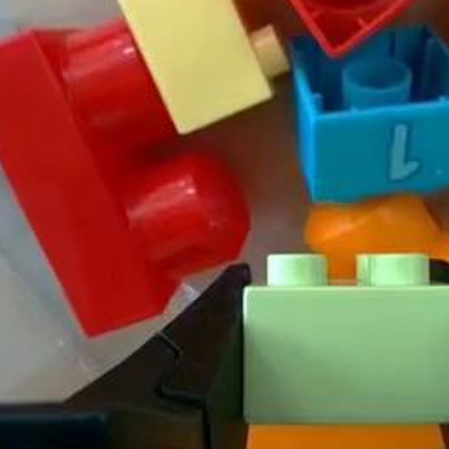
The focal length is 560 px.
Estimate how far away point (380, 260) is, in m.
0.087
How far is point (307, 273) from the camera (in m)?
0.084
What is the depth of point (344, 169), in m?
0.108
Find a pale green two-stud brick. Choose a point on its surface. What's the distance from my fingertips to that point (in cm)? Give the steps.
Where the fingertips would meet: pixel (341, 286), depth ≈ 11.0 cm
Pale green two-stud brick: pixel (356, 347), depth ≈ 7.9 cm
Ahead = object depth - fingertip depth = 7.9 - 11.0 = -3.1 cm
Right of the fingertips ≈ -0.1 cm
Down from the fingertips ≈ 0.3 cm
Total distance = sqrt(ahead^2 + right^2 + down^2) = sqrt((-3.1)^2 + (-0.1)^2 + 0.3^2) = 3.1 cm
